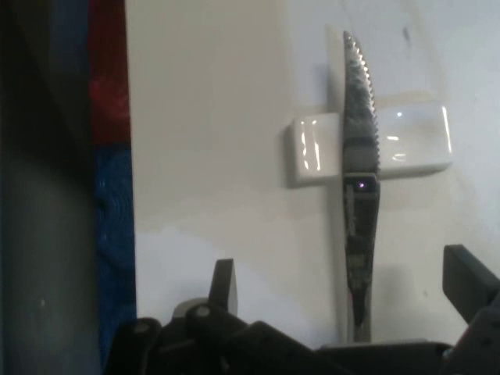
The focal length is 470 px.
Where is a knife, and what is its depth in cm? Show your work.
Pixel: (360, 138)
Edges: (343, 187), (379, 186)
Span in the image = √((379 - 343)² + (187 - 186)²) = 36 px
True span ≈ 1.6 cm
Depth = focal length · true span / span in the image = 470 · 1.6 / 36 = 20.9 cm
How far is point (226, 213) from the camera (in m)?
0.24
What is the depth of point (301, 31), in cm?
24.5
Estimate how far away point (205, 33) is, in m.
0.25
